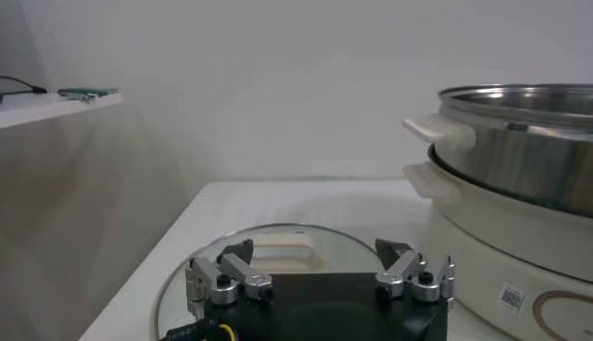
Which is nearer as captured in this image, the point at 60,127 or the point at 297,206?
the point at 297,206

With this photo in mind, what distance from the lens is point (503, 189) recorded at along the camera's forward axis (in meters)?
0.260

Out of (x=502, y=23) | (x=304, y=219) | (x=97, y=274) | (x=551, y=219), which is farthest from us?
(x=97, y=274)

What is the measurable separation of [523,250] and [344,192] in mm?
384

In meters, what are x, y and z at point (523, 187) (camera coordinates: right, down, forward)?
(0.183, 0.012, 0.247)

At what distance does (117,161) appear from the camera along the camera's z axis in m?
0.697

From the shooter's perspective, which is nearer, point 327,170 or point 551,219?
point 551,219

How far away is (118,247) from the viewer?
779 millimetres

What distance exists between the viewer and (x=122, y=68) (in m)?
0.626

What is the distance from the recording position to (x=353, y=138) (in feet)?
2.178

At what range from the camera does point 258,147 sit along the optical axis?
2.225ft

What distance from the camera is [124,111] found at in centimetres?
65.7

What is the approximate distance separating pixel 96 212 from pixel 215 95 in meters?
0.427

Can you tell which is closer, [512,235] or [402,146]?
[512,235]

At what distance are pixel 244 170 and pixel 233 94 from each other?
16.8cm

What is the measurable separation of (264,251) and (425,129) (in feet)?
0.705

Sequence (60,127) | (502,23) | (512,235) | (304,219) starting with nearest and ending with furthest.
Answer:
(512,235) → (304,219) → (502,23) → (60,127)

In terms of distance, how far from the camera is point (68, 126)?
67.0 cm

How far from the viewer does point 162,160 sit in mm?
694

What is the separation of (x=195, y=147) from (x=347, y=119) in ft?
1.128

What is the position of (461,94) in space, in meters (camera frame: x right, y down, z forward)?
(0.213, -0.103, 0.397)

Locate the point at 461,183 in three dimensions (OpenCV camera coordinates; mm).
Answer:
(159, 10, 296)

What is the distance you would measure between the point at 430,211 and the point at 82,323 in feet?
3.316
